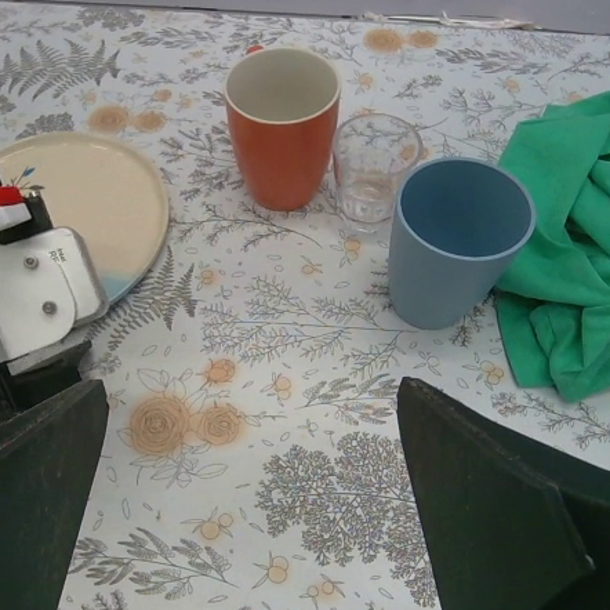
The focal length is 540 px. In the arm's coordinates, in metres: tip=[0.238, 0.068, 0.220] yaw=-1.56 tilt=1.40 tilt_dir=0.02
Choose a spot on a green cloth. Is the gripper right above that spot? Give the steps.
Green cloth: at (596, 302)
Spot straight below the gripper: (276, 526)
Gap right in the picture: about 0.196 m
Gap up in the picture: about 0.115 m
Picture right, in the arm's axes = (cos(yaw), sin(yaw)) = (cos(-1.56), sin(-1.56)) = (0.011, -1.000)
Picture up, in the arm's axes = (-sin(yaw), cos(yaw)) = (1.000, 0.011)
Move = gap right * picture right + gap up * picture up = 0.196 * (0.011, -1.000) + 0.115 * (1.000, 0.011) = (0.117, -0.195) m
Goal = tip + move = (0.238, 0.068) + (0.117, -0.195) = (0.355, -0.127) m
Length of the move = sqrt(0.117^2 + (-0.195)^2) = 0.227 m
Lined up (within 0.02 m)? 0.227 >= 0.02, so no
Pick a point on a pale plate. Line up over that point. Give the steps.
Pale plate: at (104, 191)
Spot straight below the gripper: (276, 526)
Gap right in the picture: about -0.146 m
Gap up in the picture: about 0.278 m
Picture right, in the arm's axes = (cos(yaw), sin(yaw)) = (cos(-1.56), sin(-1.56)) = (0.011, -1.000)
Picture up, in the arm's axes = (-sin(yaw), cos(yaw)) = (1.000, 0.011)
Move = gap right * picture right + gap up * picture up = -0.146 * (0.011, -1.000) + 0.278 * (1.000, 0.011) = (0.276, 0.149) m
Goal = tip + move = (0.238, 0.068) + (0.276, 0.149) = (0.514, 0.217) m
Length of the move = sqrt(0.276^2 + 0.149^2) = 0.314 m
Lined up to begin with (within 0.02 m)? 0.314 >= 0.02, so no
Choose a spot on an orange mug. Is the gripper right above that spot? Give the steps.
Orange mug: at (284, 89)
Spot straight below the gripper: (276, 526)
Gap right in the picture: about 0.013 m
Gap up in the picture: about 0.300 m
Picture right, in the arm's axes = (cos(yaw), sin(yaw)) = (cos(-1.56), sin(-1.56)) = (0.011, -1.000)
Picture up, in the arm's axes = (-sin(yaw), cos(yaw)) = (1.000, 0.011)
Move = gap right * picture right + gap up * picture up = 0.013 * (0.011, -1.000) + 0.300 * (1.000, 0.011) = (0.300, -0.010) m
Goal = tip + move = (0.238, 0.068) + (0.300, -0.010) = (0.538, 0.058) m
Length of the move = sqrt(0.300^2 + (-0.010)^2) = 0.300 m
Lined up (within 0.02 m)? 0.300 >= 0.02, so no
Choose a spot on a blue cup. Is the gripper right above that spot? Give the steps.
Blue cup: at (465, 215)
Spot straight below the gripper: (276, 526)
Gap right in the picture: about 0.130 m
Gap up in the picture: about 0.182 m
Picture right, in the arm's axes = (cos(yaw), sin(yaw)) = (cos(-1.56), sin(-1.56)) = (0.011, -1.000)
Picture up, in the arm's axes = (-sin(yaw), cos(yaw)) = (1.000, 0.011)
Move = gap right * picture right + gap up * picture up = 0.130 * (0.011, -1.000) + 0.182 * (1.000, 0.011) = (0.183, -0.128) m
Goal = tip + move = (0.238, 0.068) + (0.183, -0.128) = (0.421, -0.060) m
Length of the move = sqrt(0.183^2 + (-0.128)^2) = 0.223 m
Lined up (within 0.02 m)? 0.223 >= 0.02, so no
